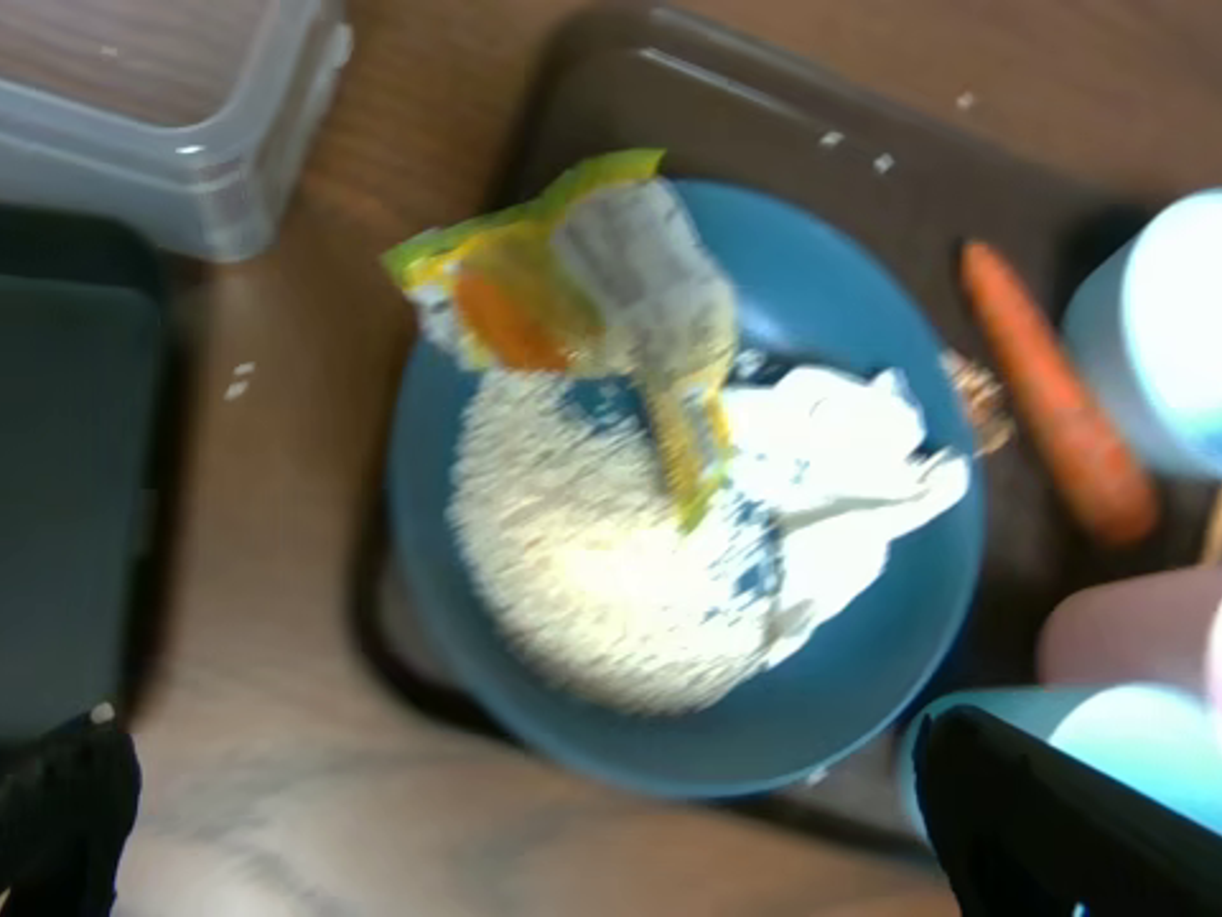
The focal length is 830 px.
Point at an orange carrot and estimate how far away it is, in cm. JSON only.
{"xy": [1103, 482], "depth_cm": 32.2}
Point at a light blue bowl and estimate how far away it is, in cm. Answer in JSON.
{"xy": [1200, 327], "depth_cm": 36.2}
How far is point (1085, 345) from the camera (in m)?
0.335
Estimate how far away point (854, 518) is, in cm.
28.6
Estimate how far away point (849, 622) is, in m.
0.299
